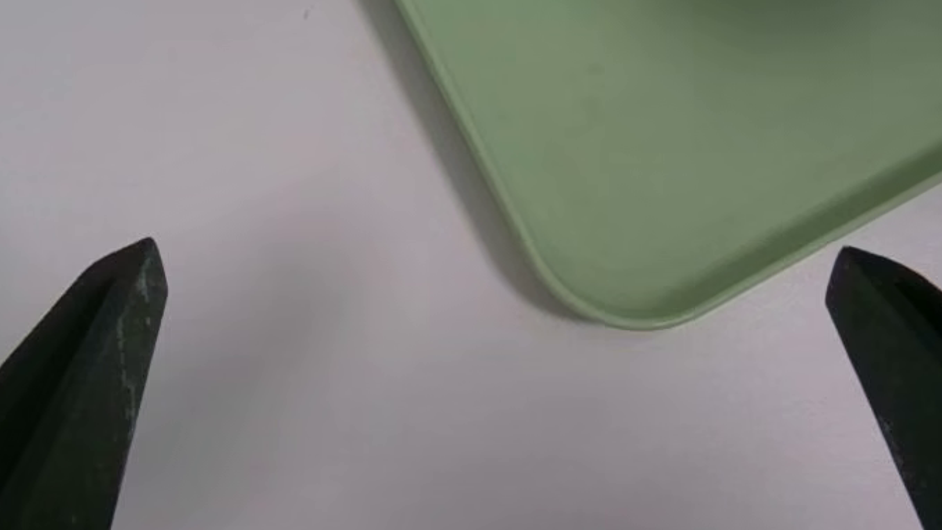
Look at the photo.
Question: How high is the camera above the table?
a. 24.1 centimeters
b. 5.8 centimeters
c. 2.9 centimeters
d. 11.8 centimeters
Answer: a.

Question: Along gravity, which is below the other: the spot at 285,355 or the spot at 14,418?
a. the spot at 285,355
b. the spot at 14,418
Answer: a.

